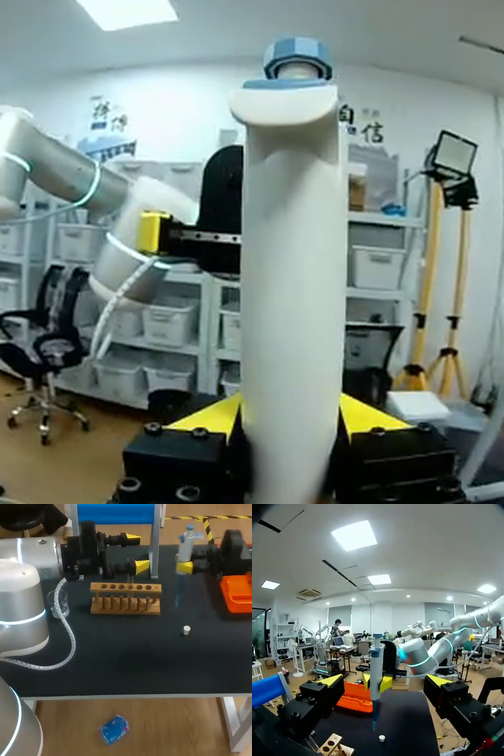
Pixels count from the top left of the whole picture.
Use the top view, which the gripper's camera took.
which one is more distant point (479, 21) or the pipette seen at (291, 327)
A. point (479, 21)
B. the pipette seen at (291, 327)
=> A.
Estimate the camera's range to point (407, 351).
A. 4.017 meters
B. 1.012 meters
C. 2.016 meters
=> C.
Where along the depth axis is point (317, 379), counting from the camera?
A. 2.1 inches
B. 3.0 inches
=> B.
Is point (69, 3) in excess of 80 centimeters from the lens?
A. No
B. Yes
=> B.
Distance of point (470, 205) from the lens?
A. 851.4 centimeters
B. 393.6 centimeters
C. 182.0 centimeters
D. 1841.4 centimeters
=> C.
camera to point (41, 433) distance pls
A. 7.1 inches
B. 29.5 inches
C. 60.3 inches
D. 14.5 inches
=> C.
